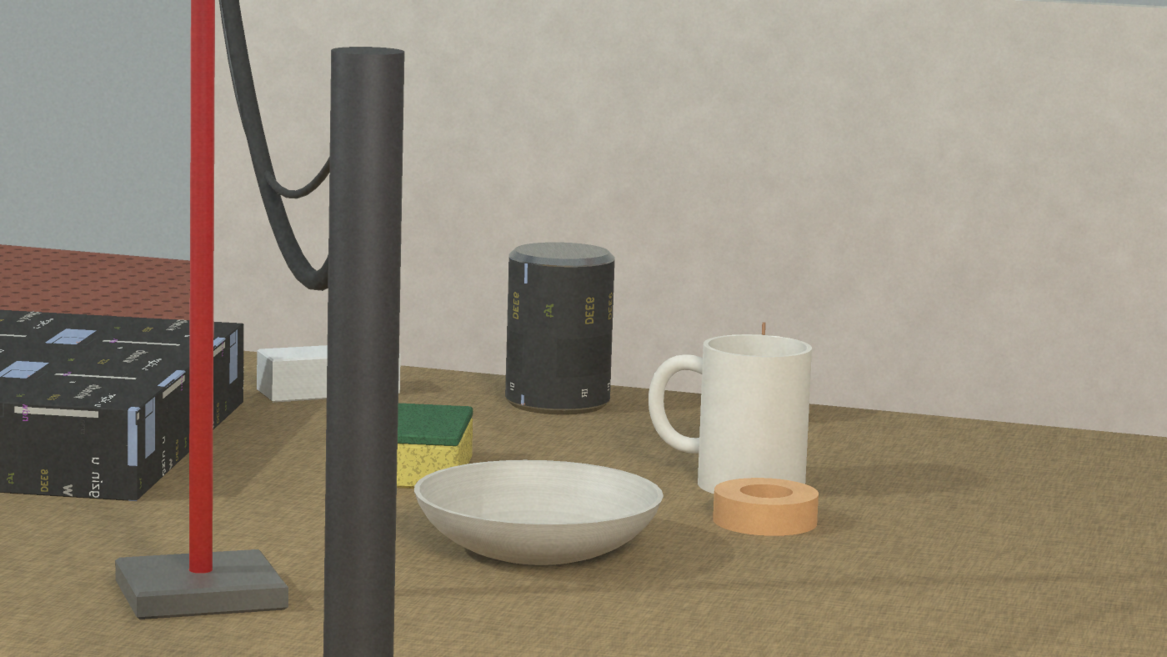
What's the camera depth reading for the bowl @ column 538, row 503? 5.5 feet
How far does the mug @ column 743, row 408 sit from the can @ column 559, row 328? 0.8 feet
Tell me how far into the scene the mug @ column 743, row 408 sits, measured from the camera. 5.7 feet
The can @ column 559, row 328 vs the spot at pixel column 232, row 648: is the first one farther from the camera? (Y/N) Y
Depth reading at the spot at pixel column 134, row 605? 4.9 feet
